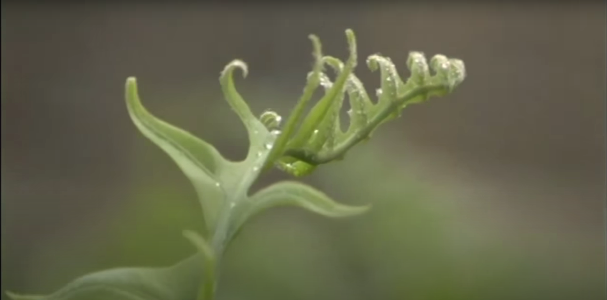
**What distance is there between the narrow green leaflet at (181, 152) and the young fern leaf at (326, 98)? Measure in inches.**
~1.3 inches

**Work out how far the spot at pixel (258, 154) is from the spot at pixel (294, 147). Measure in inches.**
Somewhere around 0.4 inches.

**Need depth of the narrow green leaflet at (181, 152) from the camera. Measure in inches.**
8.9 inches from the camera.

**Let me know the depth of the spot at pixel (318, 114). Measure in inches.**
Roughly 8.6 inches from the viewpoint.

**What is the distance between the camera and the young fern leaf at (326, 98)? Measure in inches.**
The camera is 8.5 inches from the young fern leaf at (326, 98).

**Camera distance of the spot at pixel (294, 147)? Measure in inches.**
The spot at pixel (294, 147) sits about 8.6 inches away.

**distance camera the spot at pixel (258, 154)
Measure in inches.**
I'd say 8.8 inches.

